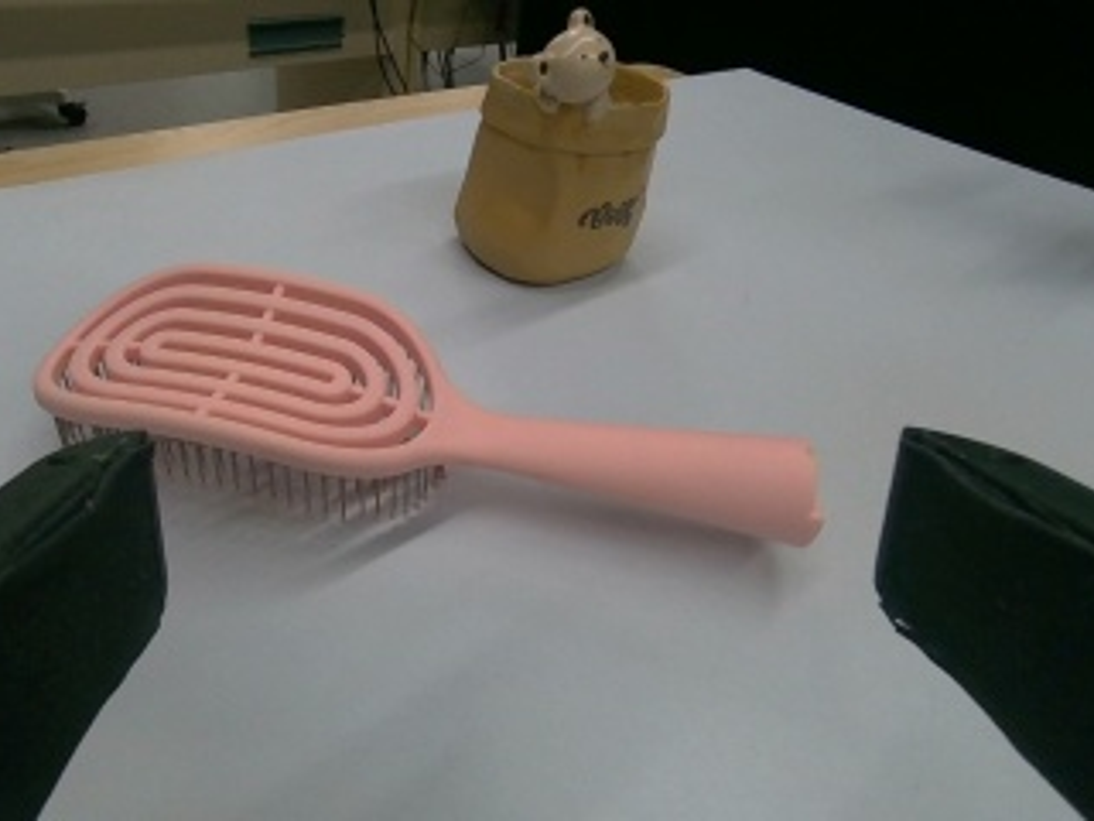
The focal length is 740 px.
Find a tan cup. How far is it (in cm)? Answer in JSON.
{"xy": [555, 186], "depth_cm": 29.7}
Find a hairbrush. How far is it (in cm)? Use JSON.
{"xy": [292, 398], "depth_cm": 20.1}
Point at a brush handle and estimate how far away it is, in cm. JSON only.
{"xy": [726, 480], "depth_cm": 20.1}
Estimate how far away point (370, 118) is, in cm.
52.6
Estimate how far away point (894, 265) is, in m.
0.381
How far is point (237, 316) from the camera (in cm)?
22.4
